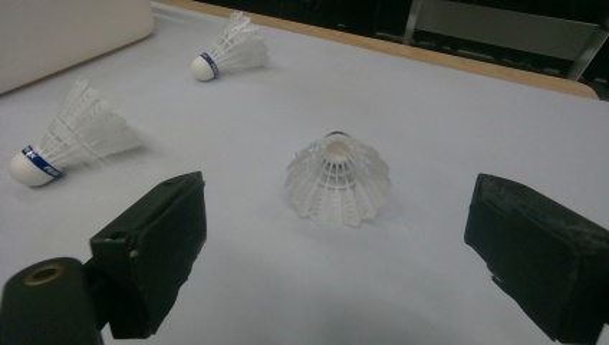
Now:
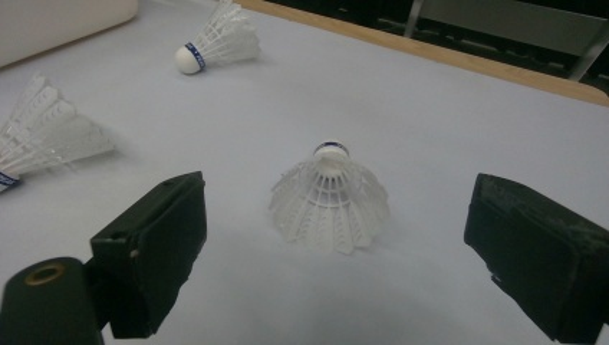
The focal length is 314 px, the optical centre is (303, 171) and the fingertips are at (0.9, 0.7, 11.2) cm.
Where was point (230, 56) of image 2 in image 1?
[241, 64]
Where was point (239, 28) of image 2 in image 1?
[249, 38]
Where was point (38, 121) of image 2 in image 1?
[81, 119]
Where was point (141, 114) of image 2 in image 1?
[163, 116]
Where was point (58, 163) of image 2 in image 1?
[94, 157]
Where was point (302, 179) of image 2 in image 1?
[312, 163]
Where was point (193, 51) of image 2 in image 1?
[208, 59]
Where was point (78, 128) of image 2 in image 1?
[113, 125]
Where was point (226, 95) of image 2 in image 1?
[238, 98]
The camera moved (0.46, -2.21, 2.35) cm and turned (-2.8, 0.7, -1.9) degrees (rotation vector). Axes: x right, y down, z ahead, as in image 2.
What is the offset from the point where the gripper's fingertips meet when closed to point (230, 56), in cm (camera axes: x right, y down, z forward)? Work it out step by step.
Same point in image 1: (241, 64)
Lens distortion: small
Corrected for the turn = (241, 64) rotated by (2.8, -0.7, 1.9) degrees = (240, 44)
Shift in y = 44 − 56 = -12 px
Pixels from centre = 44 − 171 = -127 px
Depth = (focal length × move down − pixels from centre × move ahead) ÷ shift = (314 × (-2.21) − (-127) × 2.35) ÷ (-12) = (-693.94 − (-298.45)) ÷ (-12) = -395.49 ÷ (-12) = 33.0 cm
Right of the camera ≈ -7.8 cm
Down from the camera ≈ -12.2 cm
From the fingertips = (right, down, depth) − fingertips = (-7.8, -12.2, 33.0) − (0.9, 0.7, 11.2) = (-8.7, -12.9, 21.8) cm
If I closed now, would that point be between the fingertips? no
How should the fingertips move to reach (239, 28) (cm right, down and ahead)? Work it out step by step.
Same point in image 1: (249, 38)
Lens distortion: small
Corrected for the turn = (249, 38) rotated by (2.8, -0.7, 1.9) degrees = (249, 17)
Shift in y = 17 − 28 = -11 px
Pixels from centre = 17 − 171 = -154 px
Depth = (focal length × move down − pixels from centre × move ahead) ÷ shift = (314 × (-2.21) − (-154) × 2.35) ÷ (-11) = (-693.94 − (-361.9)) ÷ (-11) = -332.04 ÷ (-11) = 30.2 cm
Right of the camera ≈ -6.3 cm
Down from the camera ≈ -14.0 cm
From the fingertips = (right, down, depth) − fingertips = (-6.3, -14.0, 30.2) − (0.9, 0.7, 11.2) = (-7.2, -14.7, 19.0) cm
If I closed now, would that point be between the fingertips? no
